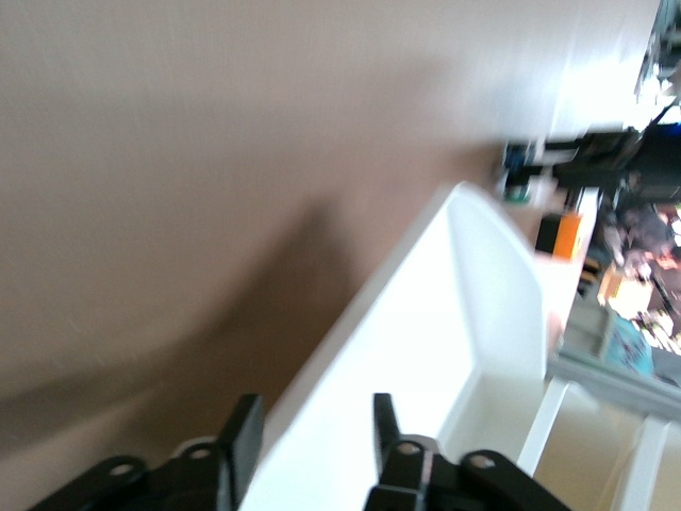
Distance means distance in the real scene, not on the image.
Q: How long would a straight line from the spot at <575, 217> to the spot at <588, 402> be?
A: Around 531 mm.
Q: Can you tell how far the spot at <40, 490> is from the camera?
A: Around 187 mm.
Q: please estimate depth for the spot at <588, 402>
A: Around 353 mm.
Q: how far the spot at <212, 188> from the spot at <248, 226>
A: Around 33 mm.
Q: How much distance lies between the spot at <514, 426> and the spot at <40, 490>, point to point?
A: Around 339 mm.
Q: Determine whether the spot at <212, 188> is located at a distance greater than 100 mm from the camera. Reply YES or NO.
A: YES.
